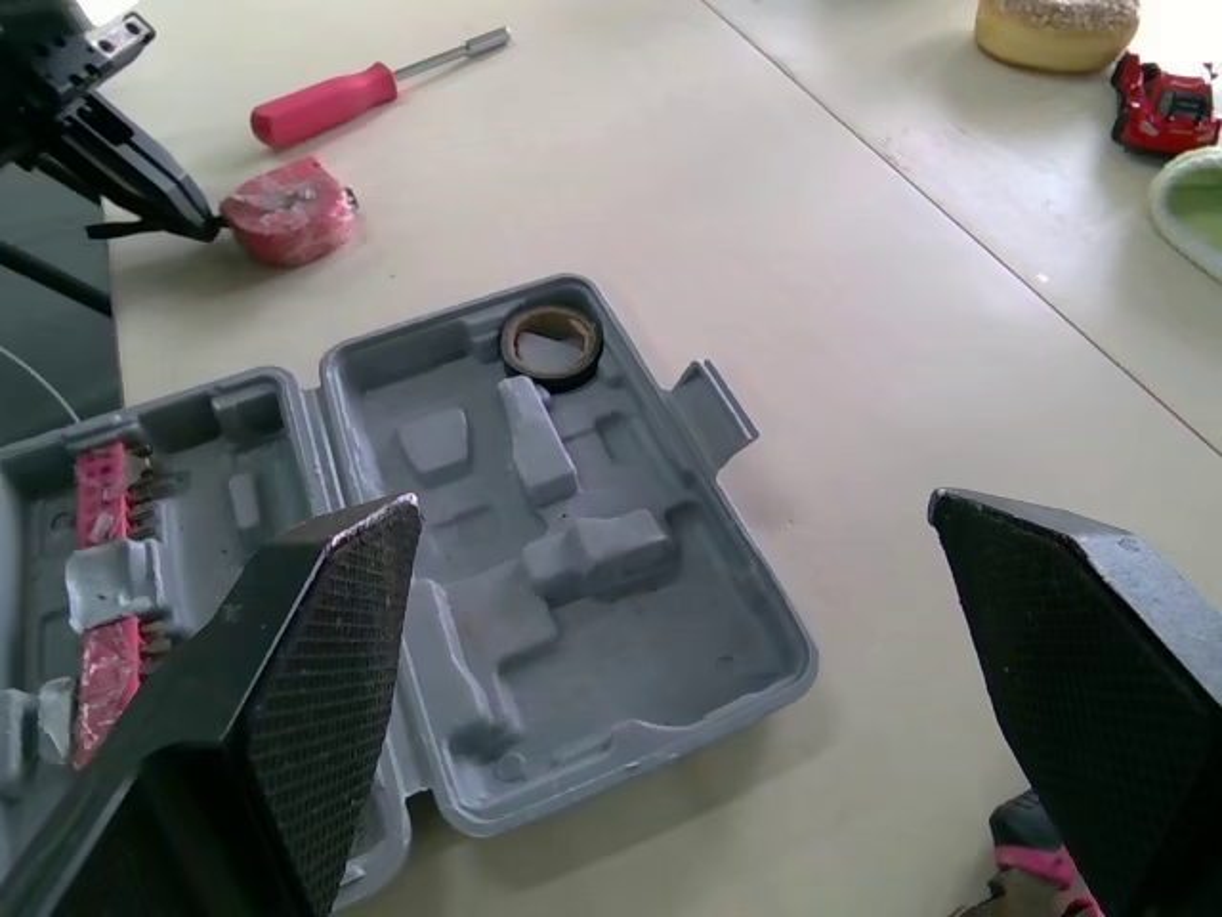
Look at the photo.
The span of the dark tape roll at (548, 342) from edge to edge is 4 cm.
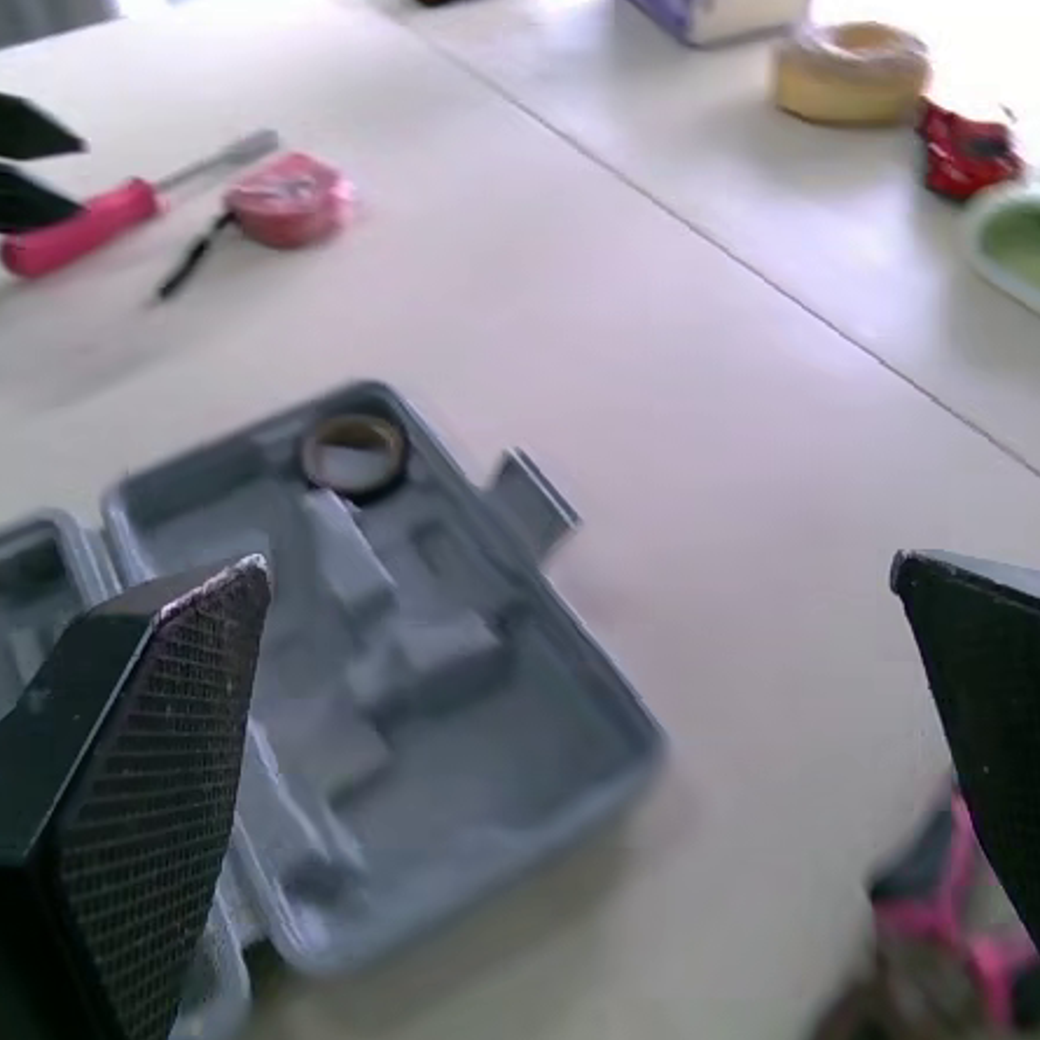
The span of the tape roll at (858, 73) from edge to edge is 8 cm.
